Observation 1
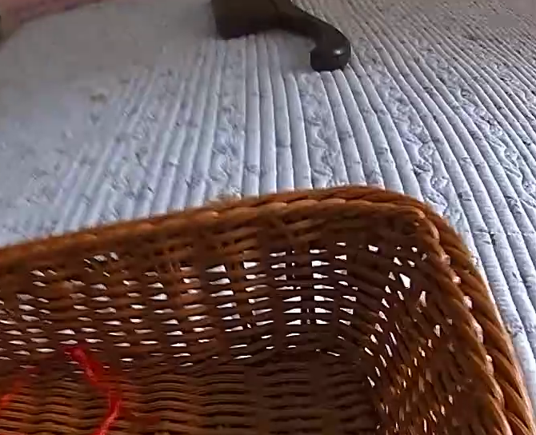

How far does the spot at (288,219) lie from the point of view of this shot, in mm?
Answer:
173
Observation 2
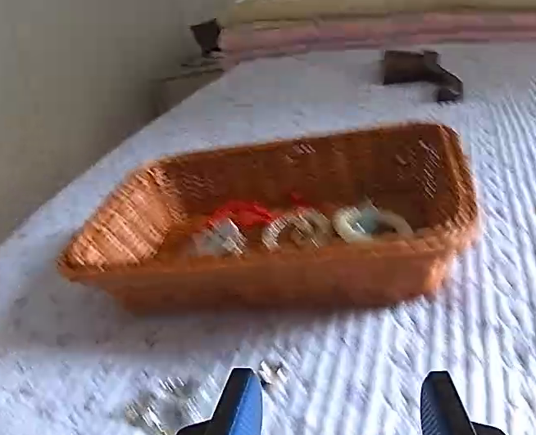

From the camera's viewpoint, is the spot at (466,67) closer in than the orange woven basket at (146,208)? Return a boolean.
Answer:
False
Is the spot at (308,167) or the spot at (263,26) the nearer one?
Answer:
spot at (308,167)
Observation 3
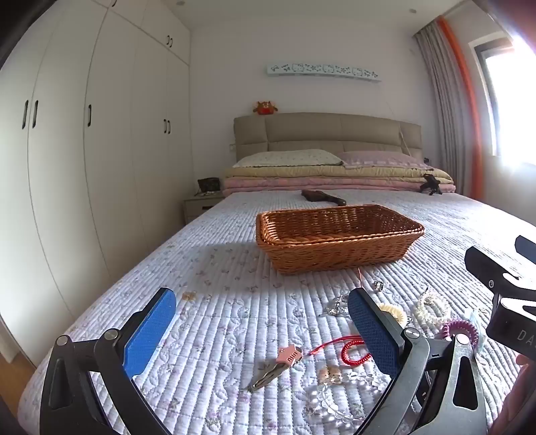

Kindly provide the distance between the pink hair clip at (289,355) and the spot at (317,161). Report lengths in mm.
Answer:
1236
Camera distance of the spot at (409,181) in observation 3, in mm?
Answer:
1125
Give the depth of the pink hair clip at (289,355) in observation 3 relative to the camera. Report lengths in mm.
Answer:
155
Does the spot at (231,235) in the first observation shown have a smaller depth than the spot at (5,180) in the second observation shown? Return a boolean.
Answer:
True
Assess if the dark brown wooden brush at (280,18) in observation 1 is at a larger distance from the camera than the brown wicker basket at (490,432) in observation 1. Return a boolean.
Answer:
True
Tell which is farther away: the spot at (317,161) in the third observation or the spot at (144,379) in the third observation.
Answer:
spot at (317,161) in the third observation
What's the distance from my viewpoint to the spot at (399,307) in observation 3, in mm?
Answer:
203
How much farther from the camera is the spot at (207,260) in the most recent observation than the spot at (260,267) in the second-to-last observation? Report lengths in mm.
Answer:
87
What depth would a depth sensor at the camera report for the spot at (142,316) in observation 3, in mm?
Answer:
76
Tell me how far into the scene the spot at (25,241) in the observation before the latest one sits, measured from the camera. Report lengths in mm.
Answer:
545
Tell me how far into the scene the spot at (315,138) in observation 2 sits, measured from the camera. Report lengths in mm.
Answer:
427
